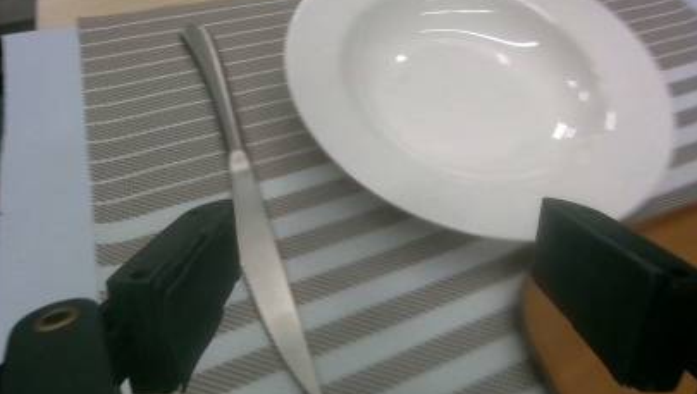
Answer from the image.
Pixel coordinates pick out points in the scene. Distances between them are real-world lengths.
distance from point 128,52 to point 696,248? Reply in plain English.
About 34.0cm.
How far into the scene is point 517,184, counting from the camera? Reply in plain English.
Around 18.5cm.
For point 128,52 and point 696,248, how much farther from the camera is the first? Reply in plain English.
My estimate is 3.2cm.
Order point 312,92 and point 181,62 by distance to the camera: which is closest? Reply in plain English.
The closer one is point 312,92.
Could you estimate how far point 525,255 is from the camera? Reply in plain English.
Approximately 19.0cm.
